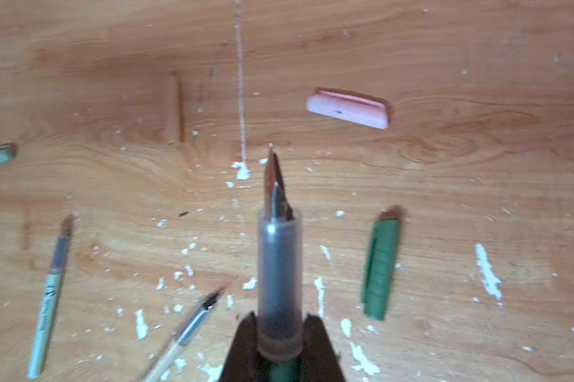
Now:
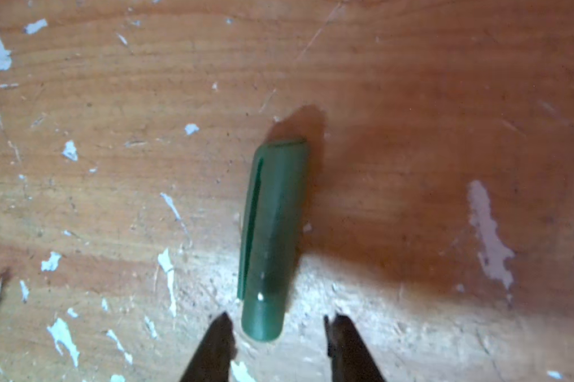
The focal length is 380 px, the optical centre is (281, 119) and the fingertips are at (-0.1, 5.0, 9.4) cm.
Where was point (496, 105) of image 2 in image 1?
[484, 209]
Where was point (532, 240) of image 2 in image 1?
[507, 274]
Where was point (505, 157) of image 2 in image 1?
[491, 233]
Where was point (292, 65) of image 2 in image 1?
[392, 186]
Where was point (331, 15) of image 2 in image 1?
[410, 166]
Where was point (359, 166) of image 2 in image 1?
[423, 235]
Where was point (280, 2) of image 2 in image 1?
[386, 159]
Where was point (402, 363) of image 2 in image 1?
[449, 342]
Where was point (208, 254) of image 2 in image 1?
[343, 279]
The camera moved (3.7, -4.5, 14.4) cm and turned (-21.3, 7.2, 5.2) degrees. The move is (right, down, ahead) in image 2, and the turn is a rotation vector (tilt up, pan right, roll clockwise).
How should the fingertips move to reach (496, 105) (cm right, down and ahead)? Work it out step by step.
Same point in image 1: (484, 209)
Lens distortion: small
With the camera's turn undone = (484, 209) rotated by (21.3, -7.2, -5.2) degrees = (425, 49)
Parallax in x = 425 − 496 = -71 px
Pixels from centre = 425 − 281 = 144 px
Depth = (focal length × move right − pixels from centre × move ahead) / parallax = (380 × 3.7 − 144 × 14.4) / (-71) = (1406 − 2073.6) / (-71) = -667.6 / (-71) = 9.4 cm
Right of the camera = (x − centre x) × depth / focal length = (496 − 281) × 9.4 / 380 = 5.3 cm
Down from the camera = (y − centre y) × depth / focal length = (105 − 119) × 9.4 / 380 = -0.3 cm
Offset = (right, down, depth) − fingertips = (5.3, -0.3, 9.4) − (-0.1, 5.0, 9.4) = (5.4, -5.3, 0.0) cm
Between the fingers? no
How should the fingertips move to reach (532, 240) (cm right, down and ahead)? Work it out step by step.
Same point in image 1: (507, 274)
Lens distortion: small, but non-square pixels can throw off triangulation
Depth ≈ 9.9 cm
Right of the camera ≈ 6.6 cm
Down from the camera ≈ 2.9 cm
Offset = (right, down, depth) − fingertips = (6.6, 2.9, 9.9) − (-0.1, 5.0, 9.4) = (6.7, -2.1, 0.5) cm
Between the fingers? no
